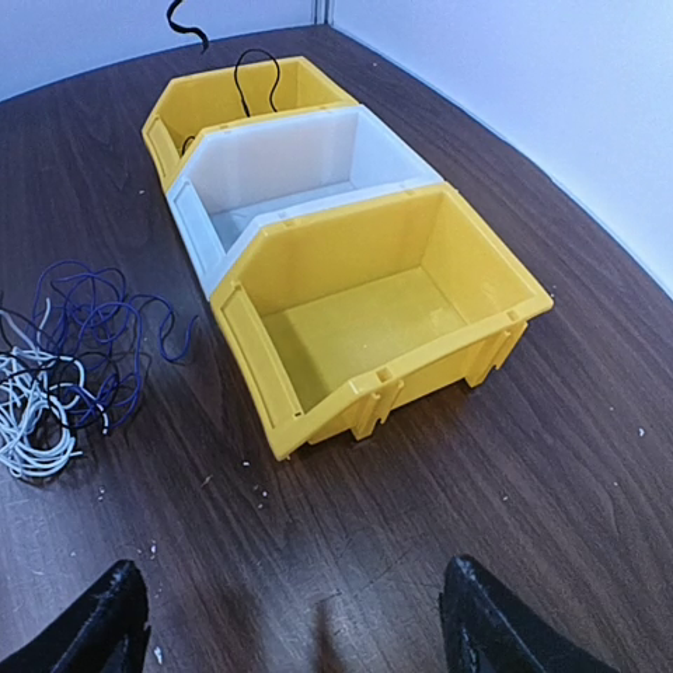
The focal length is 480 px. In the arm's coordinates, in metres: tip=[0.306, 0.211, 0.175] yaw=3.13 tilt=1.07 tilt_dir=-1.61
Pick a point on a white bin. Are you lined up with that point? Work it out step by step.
White bin: pixel (199, 226)
Spot straight below the gripper: (283, 623)
Gap right in the picture ≈ -0.059 m
Gap up in the picture ≈ 0.254 m
Picture right, in the arm's axes = (cos(yaw), sin(yaw)) = (cos(3.13), sin(3.13)) = (-1.000, 0.012)
Picture up, in the arm's axes = (-sin(yaw), cos(yaw)) = (-0.012, -1.000)
Move = gap right · picture right + gap up · picture up = -0.059 · (-1.000, 0.012) + 0.254 · (-0.012, -1.000) = (0.056, -0.255) m
Goal = tip + move = (0.306, 0.211) + (0.056, -0.255) = (0.362, -0.044) m
Length of the move = √(0.056² + (-0.255)²) = 0.261 m
Lined up (within 0.02 m)? 0.261 ≥ 0.02, so no
